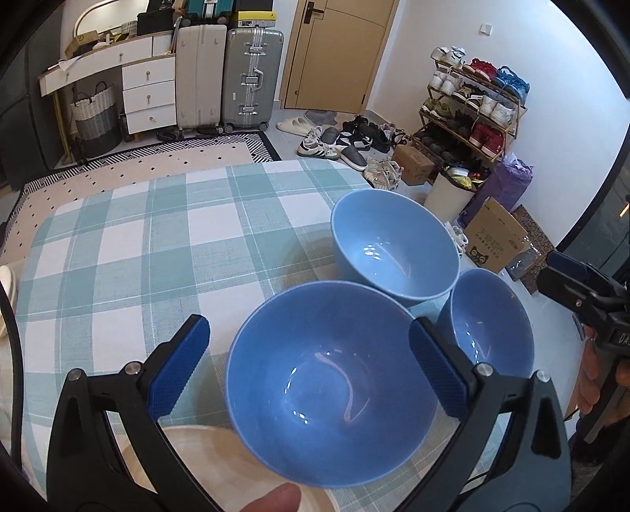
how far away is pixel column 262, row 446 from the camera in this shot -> around 0.15 m
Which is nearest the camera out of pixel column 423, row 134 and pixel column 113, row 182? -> pixel column 113, row 182
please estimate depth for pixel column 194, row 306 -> around 0.31 m
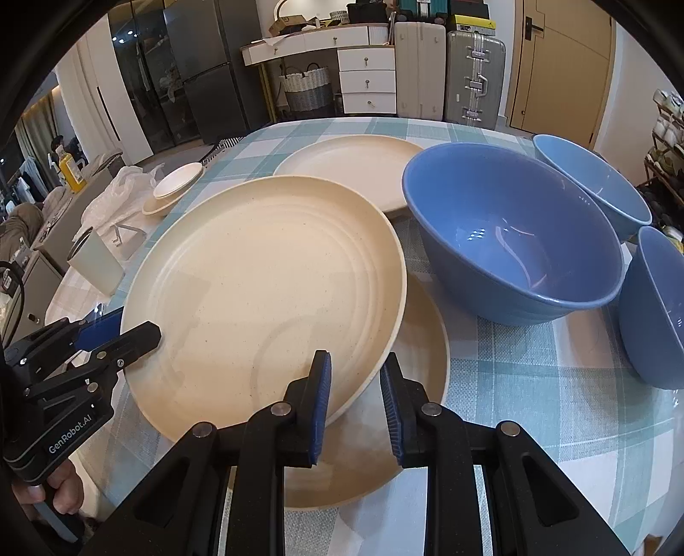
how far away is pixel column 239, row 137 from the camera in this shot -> around 1.89 m
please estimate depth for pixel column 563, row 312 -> around 0.11 m
